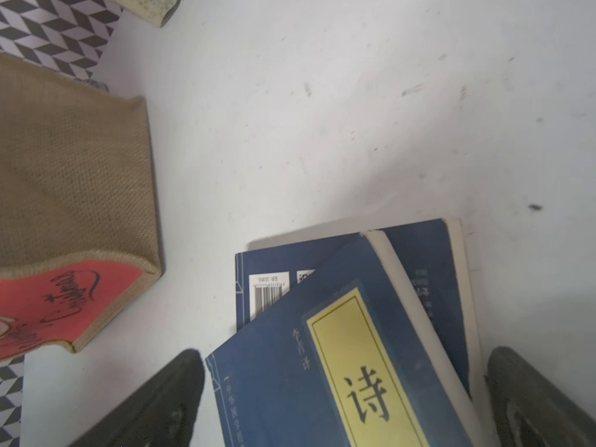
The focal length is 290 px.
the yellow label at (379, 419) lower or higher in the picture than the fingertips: Lower
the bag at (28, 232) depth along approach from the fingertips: 3.6 in
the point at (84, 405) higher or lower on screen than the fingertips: Lower
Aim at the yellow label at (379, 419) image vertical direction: Down
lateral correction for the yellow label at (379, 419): Right
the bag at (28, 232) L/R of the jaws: Left
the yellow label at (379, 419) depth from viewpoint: 3.7 in
